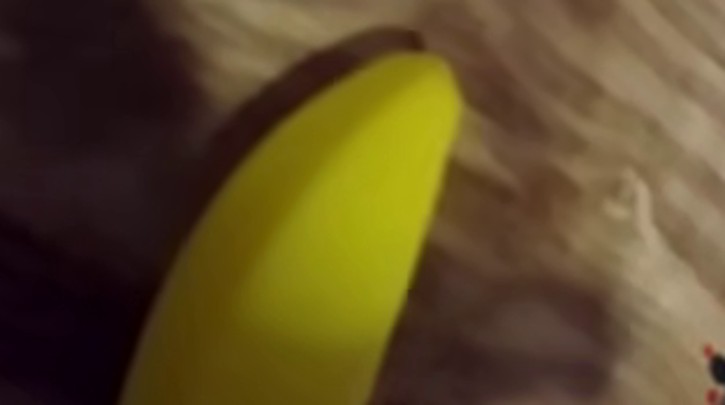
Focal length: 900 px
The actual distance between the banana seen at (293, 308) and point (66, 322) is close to 4 centimetres.
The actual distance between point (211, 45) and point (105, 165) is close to 2 centimetres.
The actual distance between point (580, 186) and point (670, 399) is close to 5 centimetres.
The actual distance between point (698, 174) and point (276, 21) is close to 8 centimetres.
